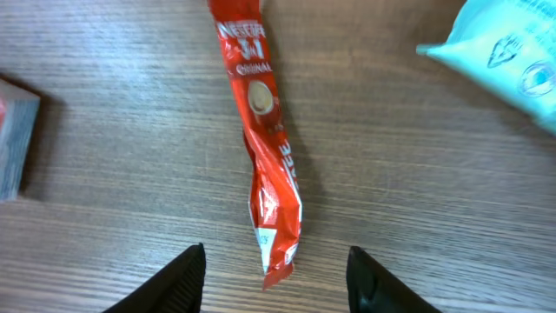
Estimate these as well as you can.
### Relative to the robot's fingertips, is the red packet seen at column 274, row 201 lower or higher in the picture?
higher

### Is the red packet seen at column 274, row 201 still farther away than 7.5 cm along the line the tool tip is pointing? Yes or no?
no

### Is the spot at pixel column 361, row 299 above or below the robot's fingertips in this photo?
below

